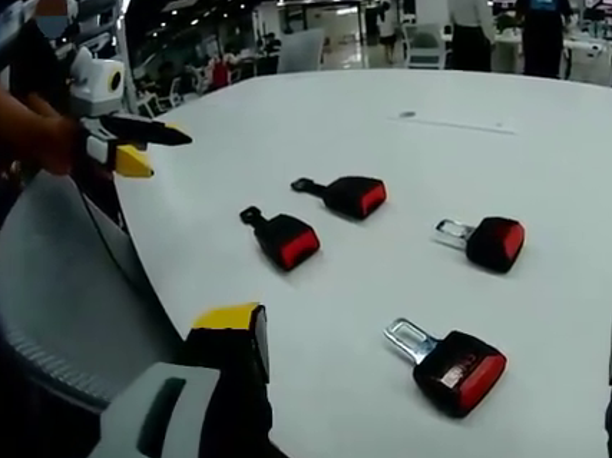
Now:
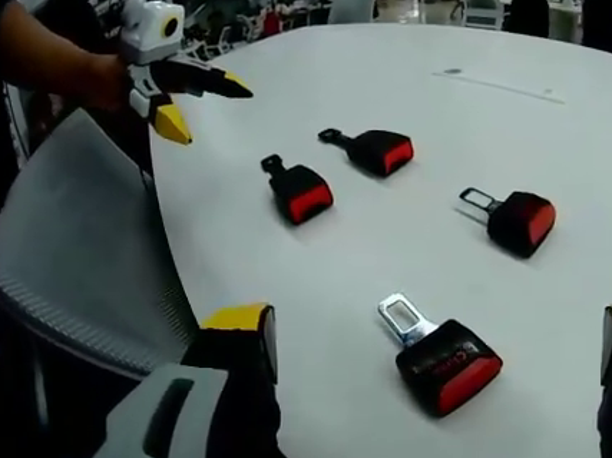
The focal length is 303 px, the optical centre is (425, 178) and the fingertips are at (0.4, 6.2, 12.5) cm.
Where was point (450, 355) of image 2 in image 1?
[462, 359]
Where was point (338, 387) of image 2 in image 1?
[361, 407]
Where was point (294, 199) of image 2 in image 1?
[284, 246]
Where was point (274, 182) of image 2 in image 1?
[258, 232]
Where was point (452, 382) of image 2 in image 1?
[467, 382]
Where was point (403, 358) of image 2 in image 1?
[420, 370]
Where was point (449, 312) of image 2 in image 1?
[449, 327]
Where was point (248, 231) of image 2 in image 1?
[239, 280]
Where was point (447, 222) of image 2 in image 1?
[428, 252]
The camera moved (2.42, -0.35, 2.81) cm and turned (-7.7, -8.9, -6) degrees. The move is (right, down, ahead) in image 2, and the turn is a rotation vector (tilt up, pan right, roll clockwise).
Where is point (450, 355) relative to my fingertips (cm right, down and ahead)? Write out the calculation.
In image 1: (462, 359)
Lens distortion: significant, but it mostly cancels in the depth
Without the rotation = (462, 359) rotated by (7.7, 8.9, 6) degrees = (490, 316)
Parallax in x = 490 − 450 = 40 px
Pixels from centre = 490 − 425 = 65 px
Depth = (focal length × move right − pixels from centre × move ahead) / parallax = (303 × 2.42 − 65 × 2.81) / 40 = (733.26 − 182.65) / 40 = 550.61 / 40 = 13.8 cm
Right of the camera ≈ 1.3 cm
Down from the camera ≈ 9.3 cm
Offset = (right, down, depth) − fingertips = (1.3, 9.3, 13.8) − (0.4, 6.2, 12.5) = (0.9, 3.1, 1.3) cm
If I closed now, would that point be between the fingertips? no
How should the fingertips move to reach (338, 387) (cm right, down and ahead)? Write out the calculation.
In image 1: (361, 407)
Lens distortion: significant, but it mostly cancels in the depth
Without the rotation = (361, 407) rotated by (7.7, 8.9, 6) degrees = (393, 340)
Parallax in x = 393 − 338 = 55 px
Pixels from centre = 393 − 425 = -32 px
Depth = (focal length × move right − pixels from centre × move ahead) / parallax = (303 × 2.42 − (-32) × 2.81) / 55 = (733.26 − (-89.92)) / 55 = 823.18 / 55 = 15.0 cm
Right of the camera ≈ -5.4 cm
Down from the camera ≈ 13.0 cm
Offset = (right, down, depth) − fingertips = (-5.4, 13.0, 15.0) − (0.4, 6.2, 12.5) = (-5.8, 6.8, 2.5) cm
If I closed now, would that point be between the fingertips? no
